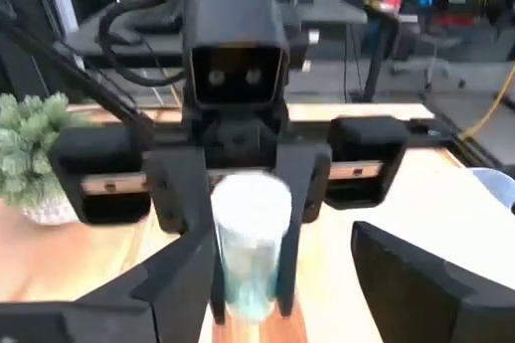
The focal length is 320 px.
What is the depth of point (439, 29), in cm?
195.4
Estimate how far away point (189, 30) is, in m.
0.148
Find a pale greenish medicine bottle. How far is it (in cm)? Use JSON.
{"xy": [252, 198], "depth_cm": 11.0}
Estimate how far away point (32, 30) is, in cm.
41.5
